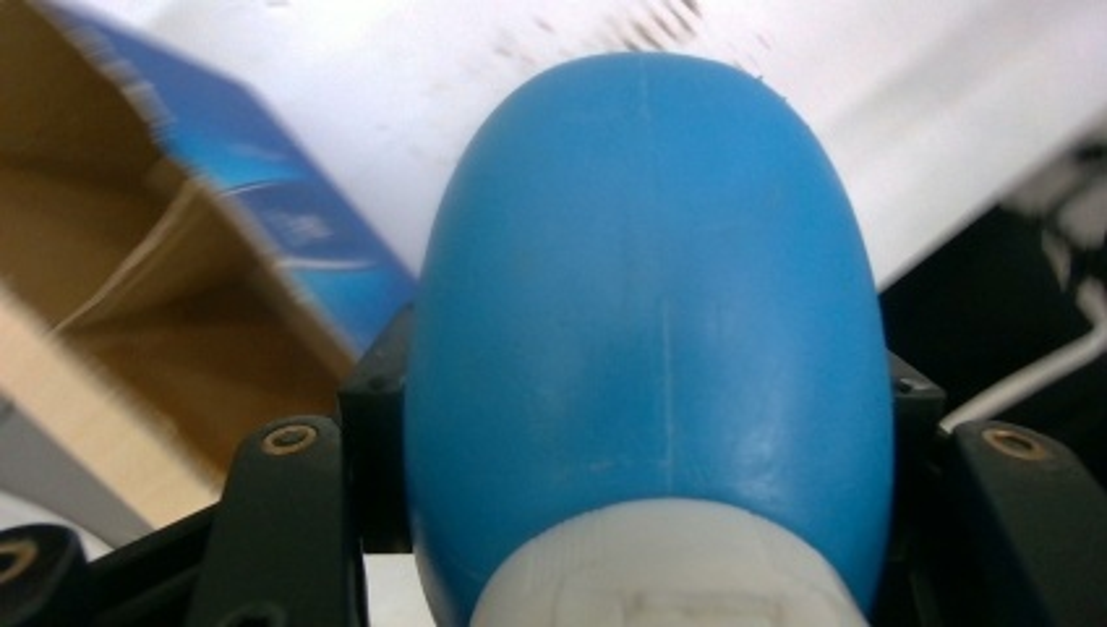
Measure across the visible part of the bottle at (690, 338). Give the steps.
Actual size ~ 6.1 cm
Endpoints: (413, 338), (881, 338)
Size in the image = 881 - 413 = 468 px
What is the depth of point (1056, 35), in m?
0.377
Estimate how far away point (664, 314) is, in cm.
6.5
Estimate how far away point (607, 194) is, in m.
0.071
